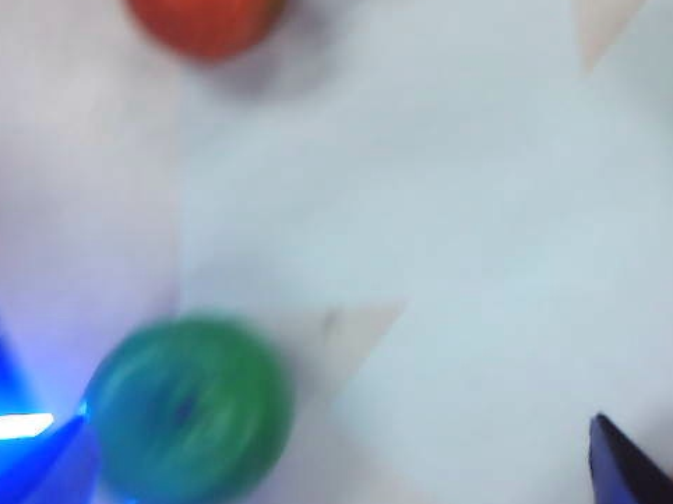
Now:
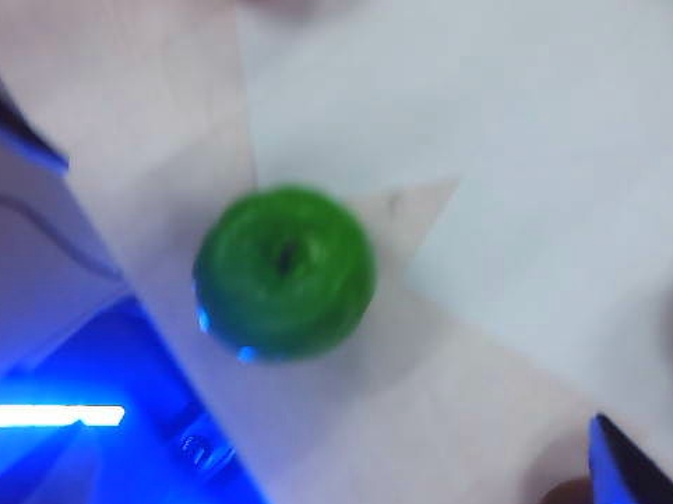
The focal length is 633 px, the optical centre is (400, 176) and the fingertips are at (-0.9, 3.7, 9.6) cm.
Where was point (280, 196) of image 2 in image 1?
[191, 329]
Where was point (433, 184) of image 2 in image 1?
[376, 306]
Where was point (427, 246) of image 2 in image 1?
[361, 376]
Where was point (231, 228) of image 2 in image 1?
[125, 368]
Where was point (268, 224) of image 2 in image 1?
[168, 367]
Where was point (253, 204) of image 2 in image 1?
[158, 337]
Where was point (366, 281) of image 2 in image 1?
[278, 432]
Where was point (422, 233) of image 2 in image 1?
[356, 361]
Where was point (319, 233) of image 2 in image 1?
[225, 383]
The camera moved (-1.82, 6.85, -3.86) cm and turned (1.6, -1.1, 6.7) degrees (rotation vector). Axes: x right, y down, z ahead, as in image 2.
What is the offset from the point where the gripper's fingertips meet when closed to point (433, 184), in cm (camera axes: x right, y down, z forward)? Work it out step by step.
Same point in image 1: (376, 306)
Lens distortion: small
Corrected for the turn = (376, 306) rotated by (-1.6, 1.1, -6.7) degrees = (404, 326)
Shift in y = 326 - 184 = 142 px
Pixels from centre = 326 - 176 = 150 px
Depth = (focal length * move down - pixels from centre * move ahead) / shift = (633 * 6.85 - 150 * (-3.86)) / 142 = (4336.05 - (-579)) / 142 = 4915.05 / 142 = 34.6 cm
Right of the camera = (x - centre x) * depth / focal length = (433 - 400) * 34.6 / 633 = 1.8 cm
Down from the camera = (y - centre y) * depth / focal length = (184 - 176) * 34.6 / 633 = 0.4 cm
From the fingertips = (right, down, depth) - fingertips = (1.8, 0.4, 34.6) - (-0.9, 3.7, 9.6) = (2.7, -3.3, 25.0) cm
Between the fingers? no
